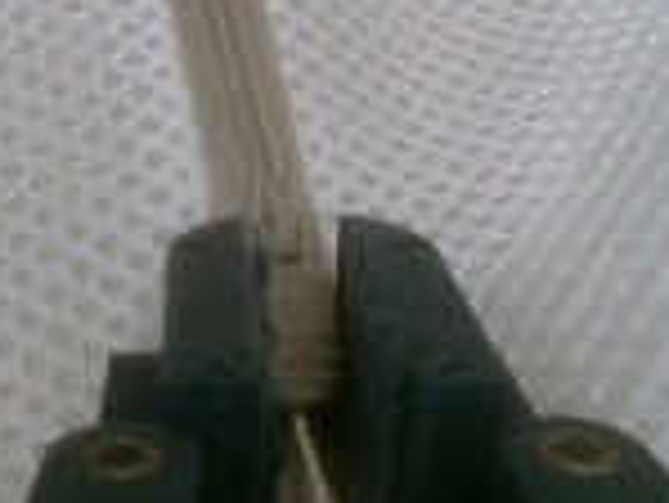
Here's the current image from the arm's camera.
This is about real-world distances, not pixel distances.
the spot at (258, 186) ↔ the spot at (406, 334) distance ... 4.0 centimetres
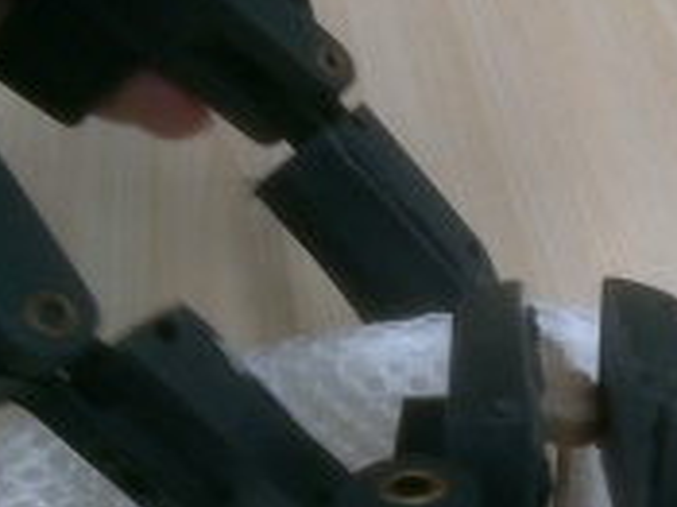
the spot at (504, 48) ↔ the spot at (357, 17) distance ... 4.2 centimetres
